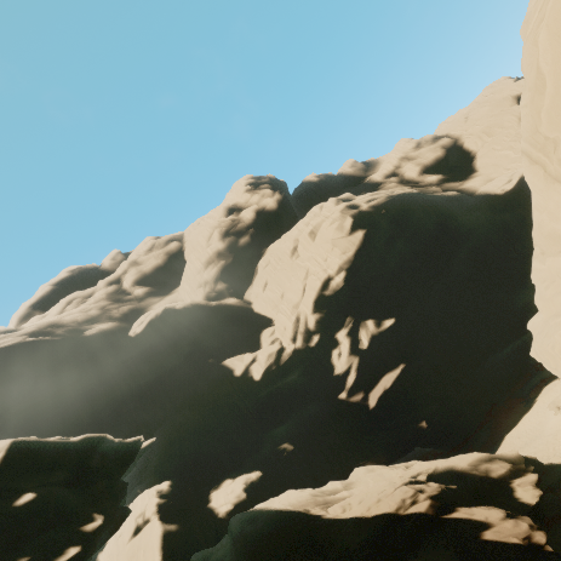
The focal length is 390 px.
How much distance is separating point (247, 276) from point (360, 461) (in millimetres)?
41357

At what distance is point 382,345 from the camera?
52.2 metres

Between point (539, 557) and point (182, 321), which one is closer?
point (539, 557)

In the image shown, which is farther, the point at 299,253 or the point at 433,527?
the point at 299,253

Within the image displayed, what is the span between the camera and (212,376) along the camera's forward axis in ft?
189

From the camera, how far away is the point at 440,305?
178 feet

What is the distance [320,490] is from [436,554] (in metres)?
9.76

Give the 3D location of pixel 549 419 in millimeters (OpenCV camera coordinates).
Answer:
(25666, 13328, 34918)

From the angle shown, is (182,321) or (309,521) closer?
(309,521)

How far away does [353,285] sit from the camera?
5401 centimetres

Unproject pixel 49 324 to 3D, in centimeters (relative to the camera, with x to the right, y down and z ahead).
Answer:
(-4217, 830, 7204)

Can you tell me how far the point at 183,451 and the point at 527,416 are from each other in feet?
134

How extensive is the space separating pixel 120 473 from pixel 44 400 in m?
52.0

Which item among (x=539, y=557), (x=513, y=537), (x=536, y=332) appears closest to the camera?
(x=539, y=557)

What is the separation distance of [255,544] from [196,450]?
3168 centimetres

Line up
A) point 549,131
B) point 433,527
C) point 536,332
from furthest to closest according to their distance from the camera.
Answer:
point 536,332 → point 549,131 → point 433,527

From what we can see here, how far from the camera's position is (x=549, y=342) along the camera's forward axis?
25.1m

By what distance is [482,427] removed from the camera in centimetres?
4666

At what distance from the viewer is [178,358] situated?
2567 inches

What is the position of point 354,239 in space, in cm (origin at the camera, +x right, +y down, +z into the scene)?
(1070, -568, 5610)

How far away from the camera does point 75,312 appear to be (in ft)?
260

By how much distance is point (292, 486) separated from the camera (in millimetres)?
41300

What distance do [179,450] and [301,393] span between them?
1756 centimetres
